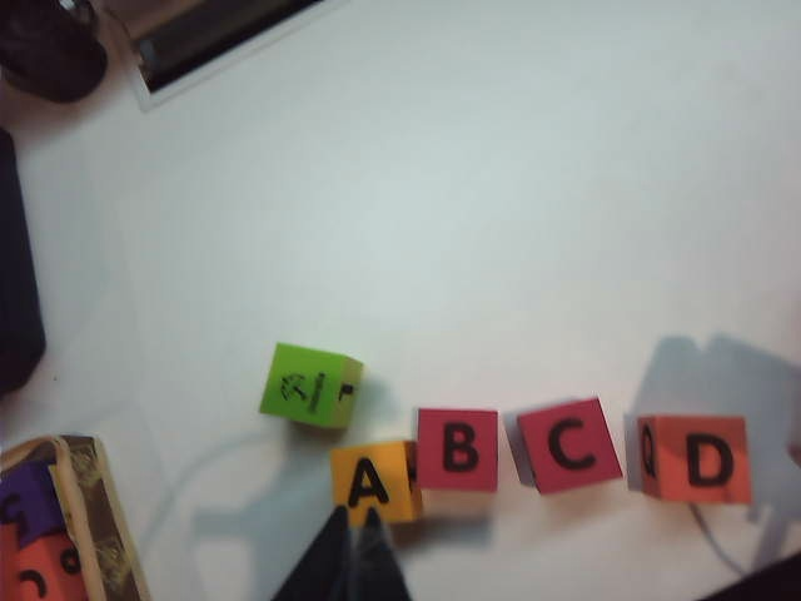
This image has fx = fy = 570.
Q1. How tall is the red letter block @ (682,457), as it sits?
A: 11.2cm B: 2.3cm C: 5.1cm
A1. C

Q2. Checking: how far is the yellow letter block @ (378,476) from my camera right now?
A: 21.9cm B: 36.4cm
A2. B

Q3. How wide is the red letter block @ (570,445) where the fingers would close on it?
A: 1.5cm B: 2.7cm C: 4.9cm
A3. C

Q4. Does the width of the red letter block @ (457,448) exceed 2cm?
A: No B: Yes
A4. B

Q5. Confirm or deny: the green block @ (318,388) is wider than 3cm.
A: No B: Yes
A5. B

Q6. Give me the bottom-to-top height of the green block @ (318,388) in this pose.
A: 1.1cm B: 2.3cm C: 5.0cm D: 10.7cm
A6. C

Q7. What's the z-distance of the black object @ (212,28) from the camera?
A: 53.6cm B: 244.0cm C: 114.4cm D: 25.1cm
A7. A

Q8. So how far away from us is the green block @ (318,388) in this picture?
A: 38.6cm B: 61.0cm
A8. A

